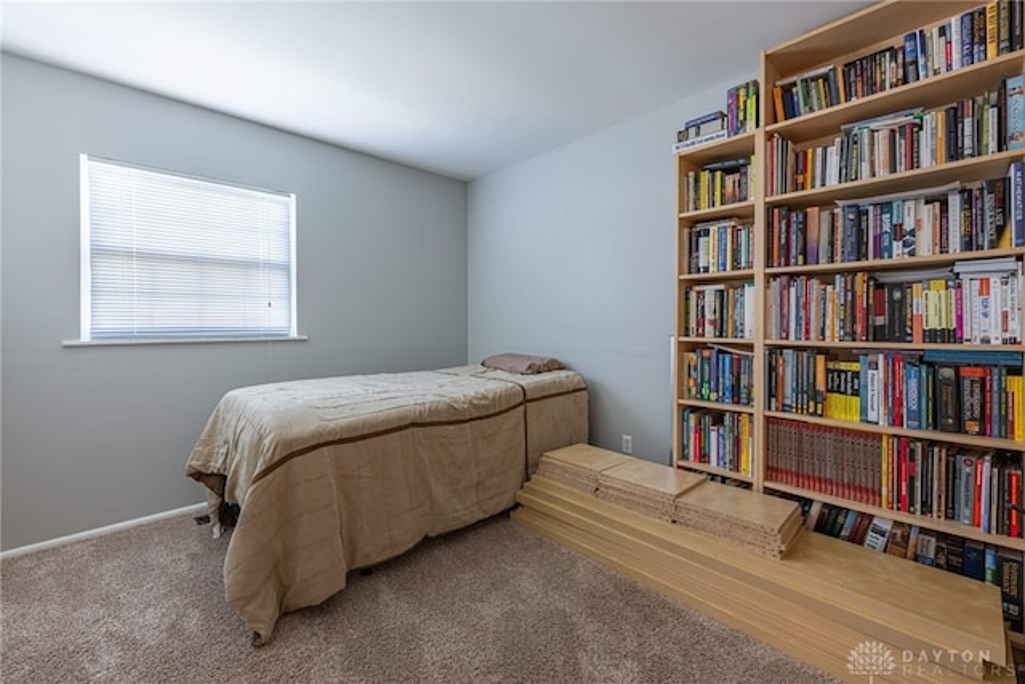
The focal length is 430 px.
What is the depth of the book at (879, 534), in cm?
167.2
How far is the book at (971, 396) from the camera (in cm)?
147.7
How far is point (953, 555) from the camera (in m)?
1.535
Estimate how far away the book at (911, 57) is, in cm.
161.7
